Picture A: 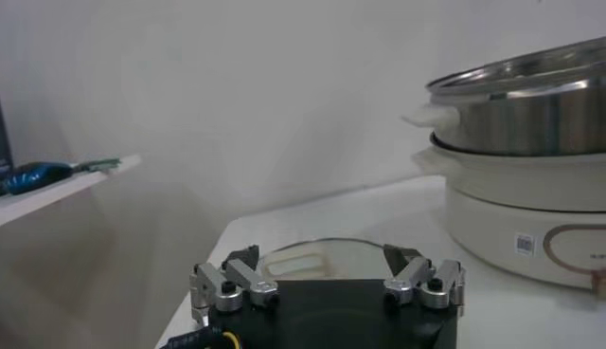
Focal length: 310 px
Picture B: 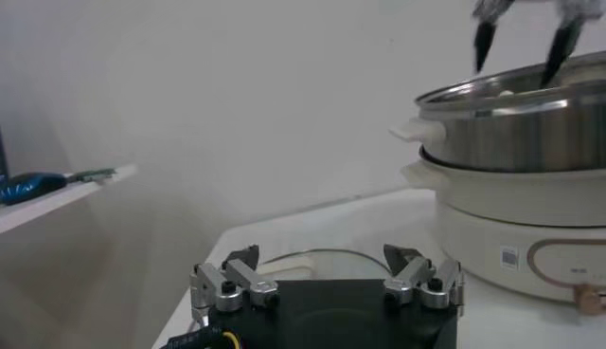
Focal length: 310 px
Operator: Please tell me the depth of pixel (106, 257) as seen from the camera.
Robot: 0.80 m
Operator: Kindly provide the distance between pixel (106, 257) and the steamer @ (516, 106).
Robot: 0.92 m
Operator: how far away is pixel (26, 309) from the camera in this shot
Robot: 0.85 m
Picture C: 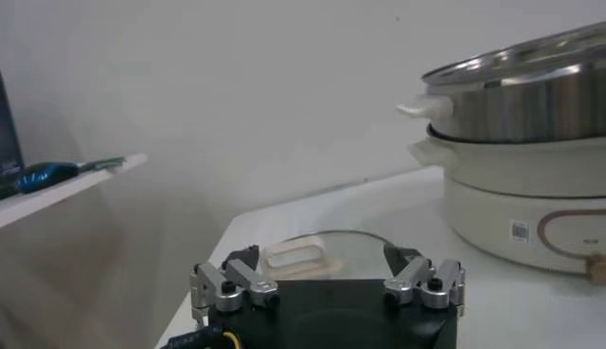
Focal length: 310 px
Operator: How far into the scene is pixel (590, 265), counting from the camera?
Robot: 0.28 m
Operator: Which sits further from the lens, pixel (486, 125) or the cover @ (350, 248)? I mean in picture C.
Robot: The cover @ (350, 248)
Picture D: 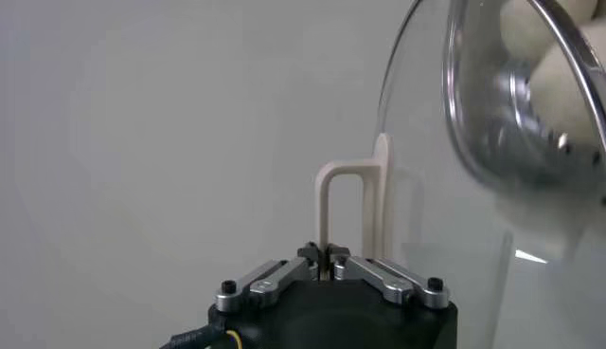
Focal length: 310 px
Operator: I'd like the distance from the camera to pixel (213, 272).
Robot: 0.60 m
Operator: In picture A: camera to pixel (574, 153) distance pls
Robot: 0.26 m
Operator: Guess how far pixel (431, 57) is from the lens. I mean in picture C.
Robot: 0.65 m
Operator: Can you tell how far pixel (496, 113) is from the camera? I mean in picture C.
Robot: 0.29 m
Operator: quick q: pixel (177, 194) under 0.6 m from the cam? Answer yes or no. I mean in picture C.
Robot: No
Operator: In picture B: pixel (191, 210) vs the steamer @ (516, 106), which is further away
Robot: Pixel (191, 210)
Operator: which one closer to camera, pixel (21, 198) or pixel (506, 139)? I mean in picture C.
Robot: Pixel (506, 139)
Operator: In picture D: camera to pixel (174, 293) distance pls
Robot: 0.61 m
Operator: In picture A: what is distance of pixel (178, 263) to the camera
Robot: 0.81 m
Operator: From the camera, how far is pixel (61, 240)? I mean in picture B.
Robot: 0.79 m
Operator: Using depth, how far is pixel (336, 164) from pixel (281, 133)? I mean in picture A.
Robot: 0.15 m
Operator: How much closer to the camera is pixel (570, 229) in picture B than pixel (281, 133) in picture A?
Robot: 0.42 m
